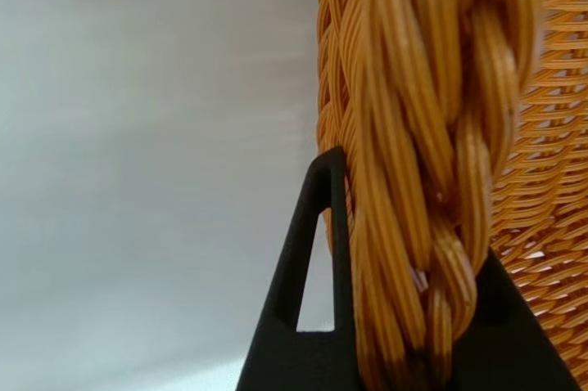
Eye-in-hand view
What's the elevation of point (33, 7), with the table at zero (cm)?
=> Roughly 0.0 centimetres.
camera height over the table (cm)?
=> Roughly 16.7 centimetres.
